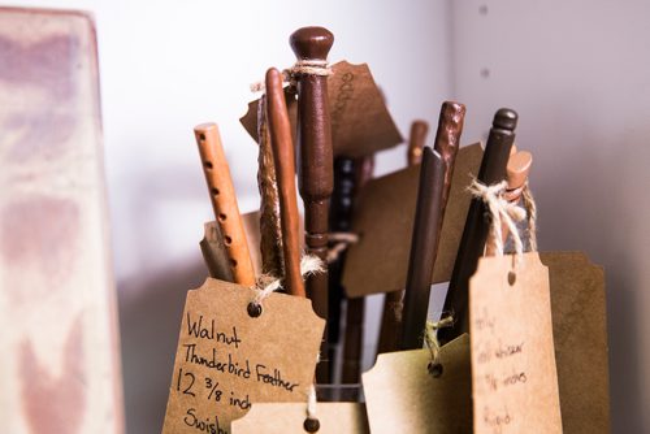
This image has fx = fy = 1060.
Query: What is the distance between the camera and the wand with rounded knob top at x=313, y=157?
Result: about 554 mm
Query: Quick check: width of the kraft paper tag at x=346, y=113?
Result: about 55 mm
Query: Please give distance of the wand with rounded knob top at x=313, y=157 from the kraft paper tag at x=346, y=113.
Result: about 97 mm
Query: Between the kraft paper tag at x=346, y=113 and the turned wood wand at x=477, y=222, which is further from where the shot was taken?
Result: the kraft paper tag
